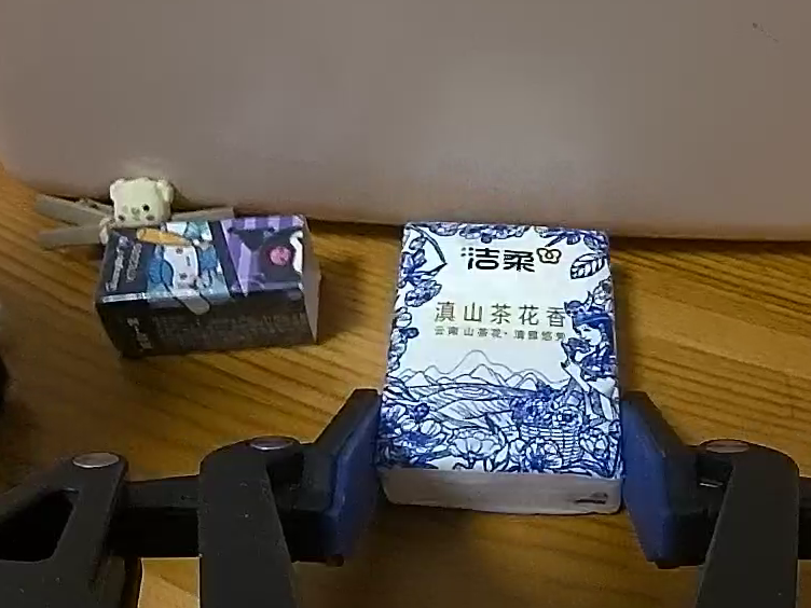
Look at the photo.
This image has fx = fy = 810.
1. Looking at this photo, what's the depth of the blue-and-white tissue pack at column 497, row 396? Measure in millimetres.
135
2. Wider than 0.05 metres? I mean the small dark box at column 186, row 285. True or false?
False
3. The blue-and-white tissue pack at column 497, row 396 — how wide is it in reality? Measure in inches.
1.6
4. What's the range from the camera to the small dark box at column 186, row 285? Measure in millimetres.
167
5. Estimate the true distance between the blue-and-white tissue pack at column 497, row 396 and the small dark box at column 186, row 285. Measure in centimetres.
7.7
